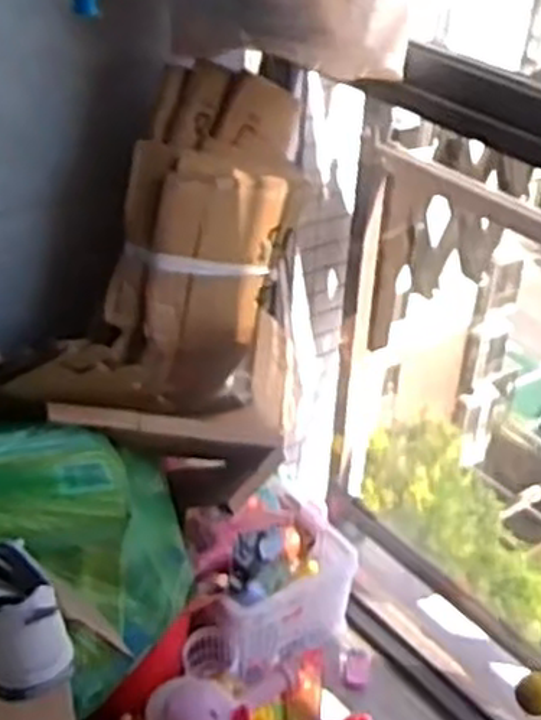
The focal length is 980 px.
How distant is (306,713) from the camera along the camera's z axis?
166.1 centimetres

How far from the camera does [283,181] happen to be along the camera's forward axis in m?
1.555

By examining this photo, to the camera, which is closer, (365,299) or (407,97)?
(407,97)

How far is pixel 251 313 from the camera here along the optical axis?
1.603 meters

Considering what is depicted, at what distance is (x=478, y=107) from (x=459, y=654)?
1.023 metres

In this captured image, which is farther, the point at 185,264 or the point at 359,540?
the point at 359,540

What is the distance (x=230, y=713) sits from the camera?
1157 millimetres

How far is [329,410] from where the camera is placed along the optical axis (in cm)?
206.8

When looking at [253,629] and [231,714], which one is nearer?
[231,714]

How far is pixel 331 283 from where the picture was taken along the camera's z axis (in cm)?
195.0

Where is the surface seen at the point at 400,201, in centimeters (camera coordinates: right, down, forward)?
(22.8, -27.5, 171.7)

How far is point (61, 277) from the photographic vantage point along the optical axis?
58.31 inches

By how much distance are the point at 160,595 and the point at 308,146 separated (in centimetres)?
84.6

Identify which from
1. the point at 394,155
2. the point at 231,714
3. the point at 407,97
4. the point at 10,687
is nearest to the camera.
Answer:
the point at 10,687

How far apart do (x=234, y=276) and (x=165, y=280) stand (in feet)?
0.429

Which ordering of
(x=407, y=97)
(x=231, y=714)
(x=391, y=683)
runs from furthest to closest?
(x=391, y=683), (x=407, y=97), (x=231, y=714)

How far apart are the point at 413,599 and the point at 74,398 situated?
982 millimetres

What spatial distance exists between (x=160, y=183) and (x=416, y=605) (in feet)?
3.314

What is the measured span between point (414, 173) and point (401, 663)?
920 mm

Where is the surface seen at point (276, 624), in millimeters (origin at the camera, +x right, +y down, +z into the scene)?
(11, 469, 1726)

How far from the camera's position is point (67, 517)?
3.843 feet

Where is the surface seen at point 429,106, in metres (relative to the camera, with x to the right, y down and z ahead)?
(0.228, -0.362, 1.413)

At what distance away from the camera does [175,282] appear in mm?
1474
